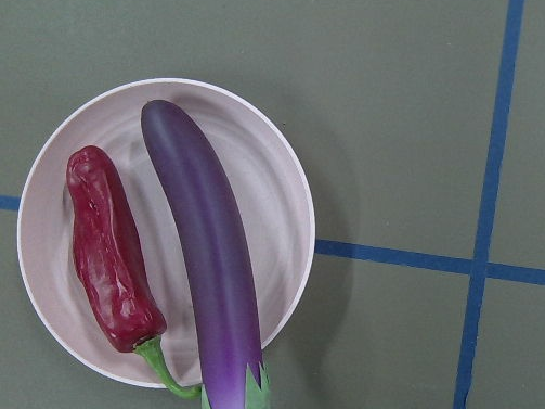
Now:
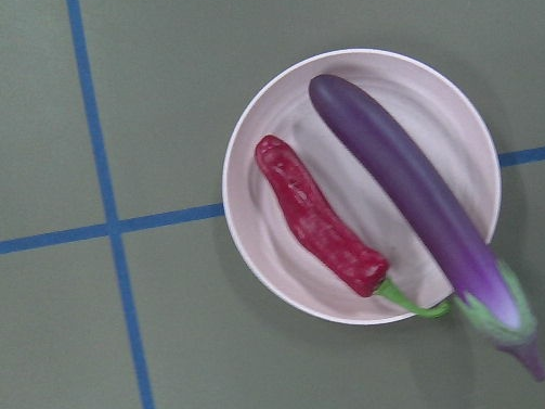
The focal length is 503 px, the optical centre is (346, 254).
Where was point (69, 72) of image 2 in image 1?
out of view
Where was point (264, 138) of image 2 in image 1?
[86, 148]
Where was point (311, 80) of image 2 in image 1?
[148, 102]
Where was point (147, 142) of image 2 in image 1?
out of view
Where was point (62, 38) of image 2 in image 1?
out of view
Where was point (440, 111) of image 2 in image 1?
[283, 175]
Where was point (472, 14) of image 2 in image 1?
[354, 82]
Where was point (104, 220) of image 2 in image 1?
out of view
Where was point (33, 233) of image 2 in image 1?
out of view
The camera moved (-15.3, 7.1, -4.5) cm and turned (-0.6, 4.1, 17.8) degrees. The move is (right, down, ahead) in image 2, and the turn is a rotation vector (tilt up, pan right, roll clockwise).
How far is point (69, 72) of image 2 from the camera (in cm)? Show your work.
In image 1: out of view, so can't triangulate
Estimated depth: about 40.2 cm
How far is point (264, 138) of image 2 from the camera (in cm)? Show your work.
In image 1: (86, 148)
Lens distortion: small
Corrected for the turn = (86, 148) rotated by (0.6, -4.1, -17.8) degrees = (17, 232)
Parallax in x = 17 - 264 = -247 px
Pixels from centre = 17 - 346 = -329 px
Depth = (focal length * move right - pixels from centre * move ahead) / parallax = (503 * (-15.3) - (-329) * (-4.5)) / (-247) = (-7695.9 - 1480.5) / (-247) = -9176.4 / (-247) = 37.2 cm
